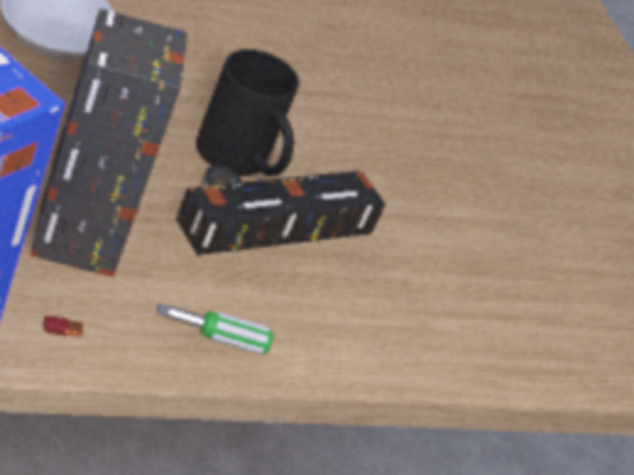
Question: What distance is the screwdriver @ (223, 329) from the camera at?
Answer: About 4.1 ft from the camera.

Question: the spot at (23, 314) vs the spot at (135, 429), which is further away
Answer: The spot at (135, 429), I'd say.

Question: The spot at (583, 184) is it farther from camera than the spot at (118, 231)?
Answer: yes

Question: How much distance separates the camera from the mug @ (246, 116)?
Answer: The mug @ (246, 116) sits about 4.5 ft away.

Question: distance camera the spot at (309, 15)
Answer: I'd estimate 5.4 ft.

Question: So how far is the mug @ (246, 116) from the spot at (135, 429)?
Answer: Around 3.2 ft, point to point.

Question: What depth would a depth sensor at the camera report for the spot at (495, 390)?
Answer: I'd estimate 4.3 ft.

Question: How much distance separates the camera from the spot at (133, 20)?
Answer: The depth is 3.9 ft.

